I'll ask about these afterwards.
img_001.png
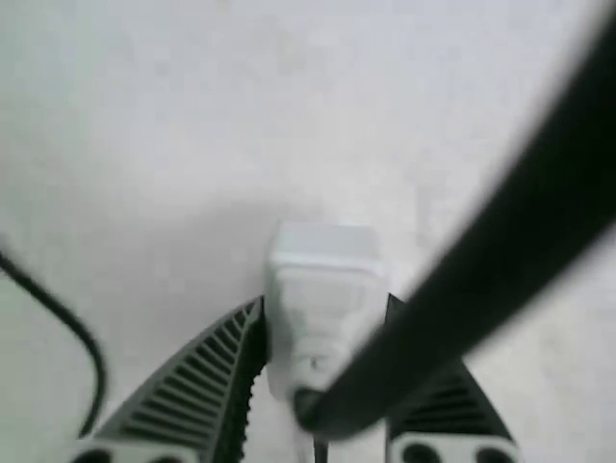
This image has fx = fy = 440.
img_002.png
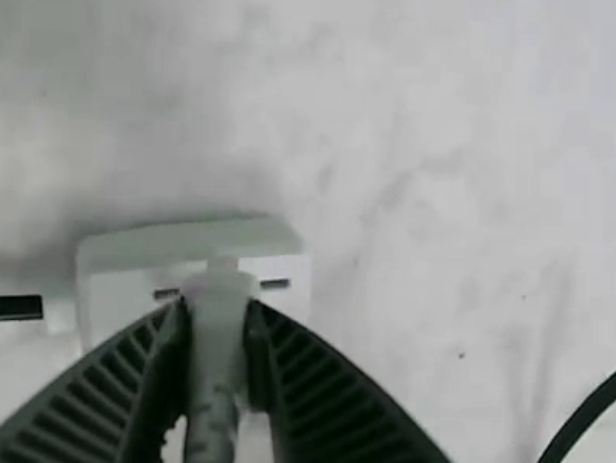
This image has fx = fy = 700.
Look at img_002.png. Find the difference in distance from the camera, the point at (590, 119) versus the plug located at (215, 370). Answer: Approx. 6.2 centimeters
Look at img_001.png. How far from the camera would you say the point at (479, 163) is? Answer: Approx. 12.3 centimeters
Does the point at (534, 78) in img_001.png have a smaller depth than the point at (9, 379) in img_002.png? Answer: Yes
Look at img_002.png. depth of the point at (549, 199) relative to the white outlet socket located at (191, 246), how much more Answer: Approx. 3.4 centimeters
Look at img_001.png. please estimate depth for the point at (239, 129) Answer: Approx. 11.8 centimeters
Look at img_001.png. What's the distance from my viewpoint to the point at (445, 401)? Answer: Approx. 8.5 centimeters
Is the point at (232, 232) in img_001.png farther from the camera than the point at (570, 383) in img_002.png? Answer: No
